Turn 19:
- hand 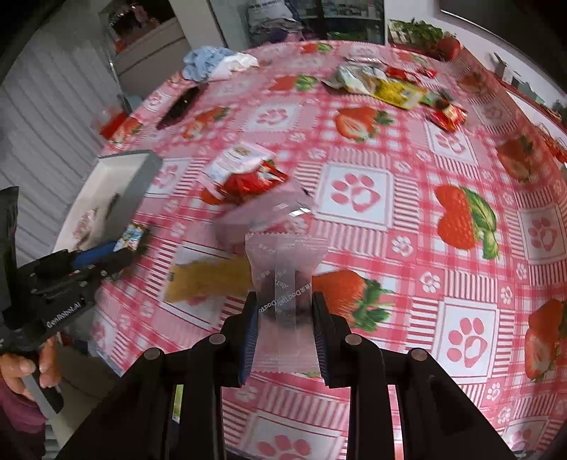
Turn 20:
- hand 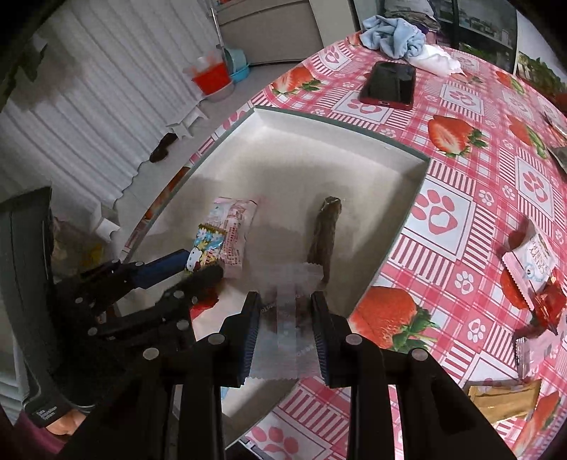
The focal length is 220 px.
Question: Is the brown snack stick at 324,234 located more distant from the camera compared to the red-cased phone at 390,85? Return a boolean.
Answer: false

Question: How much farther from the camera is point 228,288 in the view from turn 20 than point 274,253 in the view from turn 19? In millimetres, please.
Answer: 59mm

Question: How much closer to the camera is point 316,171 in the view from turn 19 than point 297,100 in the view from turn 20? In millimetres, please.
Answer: 54mm

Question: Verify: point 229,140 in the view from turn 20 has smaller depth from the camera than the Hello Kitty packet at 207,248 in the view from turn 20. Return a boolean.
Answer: false

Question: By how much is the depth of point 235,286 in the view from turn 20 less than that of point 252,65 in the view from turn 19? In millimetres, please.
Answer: 221mm

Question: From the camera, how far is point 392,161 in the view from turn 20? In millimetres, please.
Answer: 173mm

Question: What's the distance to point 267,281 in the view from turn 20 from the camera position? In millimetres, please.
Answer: 141mm

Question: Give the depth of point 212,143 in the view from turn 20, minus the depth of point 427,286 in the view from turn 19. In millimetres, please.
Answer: 75mm

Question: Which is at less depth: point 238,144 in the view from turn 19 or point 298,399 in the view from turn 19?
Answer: point 298,399 in the view from turn 19

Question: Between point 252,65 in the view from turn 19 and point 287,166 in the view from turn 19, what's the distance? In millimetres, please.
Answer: 397mm

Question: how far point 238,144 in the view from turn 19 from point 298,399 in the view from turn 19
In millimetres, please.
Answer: 270mm

